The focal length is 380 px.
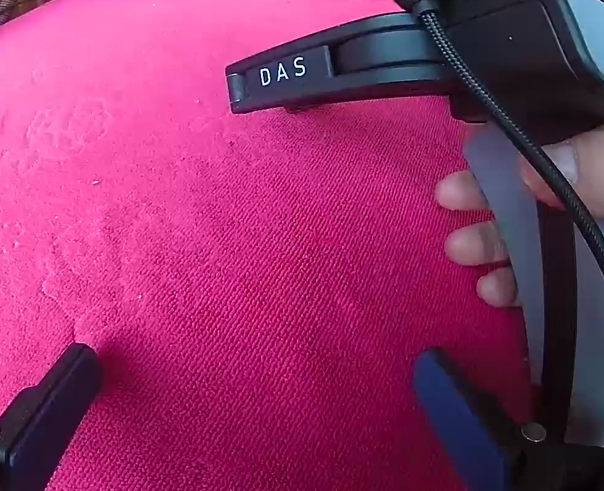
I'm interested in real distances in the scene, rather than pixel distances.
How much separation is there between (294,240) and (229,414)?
67 mm

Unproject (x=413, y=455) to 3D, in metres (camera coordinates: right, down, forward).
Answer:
(0.036, 0.064, 0.100)

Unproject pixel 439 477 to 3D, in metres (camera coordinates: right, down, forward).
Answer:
(0.045, 0.071, 0.096)

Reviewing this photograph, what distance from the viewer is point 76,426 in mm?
79

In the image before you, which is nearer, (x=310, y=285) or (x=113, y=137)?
(x=310, y=285)

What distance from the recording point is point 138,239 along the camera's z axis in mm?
134

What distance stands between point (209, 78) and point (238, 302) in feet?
0.485

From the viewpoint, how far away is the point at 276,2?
29.9 cm

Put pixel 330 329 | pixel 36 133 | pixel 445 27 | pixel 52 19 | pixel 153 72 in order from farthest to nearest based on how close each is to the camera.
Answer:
pixel 52 19
pixel 153 72
pixel 36 133
pixel 330 329
pixel 445 27

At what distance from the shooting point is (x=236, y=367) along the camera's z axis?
0.365ft

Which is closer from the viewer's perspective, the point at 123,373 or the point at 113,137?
the point at 123,373

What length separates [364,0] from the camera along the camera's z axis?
0.321 m

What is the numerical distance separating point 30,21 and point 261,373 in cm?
43.6

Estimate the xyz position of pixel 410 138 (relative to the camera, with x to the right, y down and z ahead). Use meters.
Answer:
(0.058, -0.055, 0.187)

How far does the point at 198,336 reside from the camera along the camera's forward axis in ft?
0.380

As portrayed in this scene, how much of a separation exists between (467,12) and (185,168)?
129mm

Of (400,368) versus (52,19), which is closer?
(400,368)

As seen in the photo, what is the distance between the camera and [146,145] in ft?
0.545

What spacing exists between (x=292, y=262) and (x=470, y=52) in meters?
0.092

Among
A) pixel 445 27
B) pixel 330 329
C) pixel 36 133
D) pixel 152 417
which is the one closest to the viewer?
pixel 445 27

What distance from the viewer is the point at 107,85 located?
198 millimetres

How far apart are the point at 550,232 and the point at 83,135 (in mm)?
207

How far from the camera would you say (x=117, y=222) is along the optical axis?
0.138 metres
